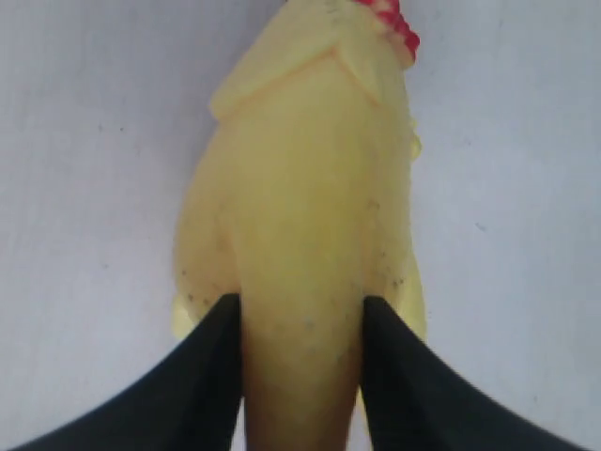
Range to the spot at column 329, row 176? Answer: Roughly 10.5 centimeters.
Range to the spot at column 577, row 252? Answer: Roughly 22.0 centimeters.
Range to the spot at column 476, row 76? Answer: Roughly 22.4 centimeters.
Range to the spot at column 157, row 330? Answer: Roughly 18.0 centimeters.
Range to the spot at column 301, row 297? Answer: Roughly 9.5 centimeters.
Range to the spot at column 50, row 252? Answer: Roughly 17.7 centimeters.
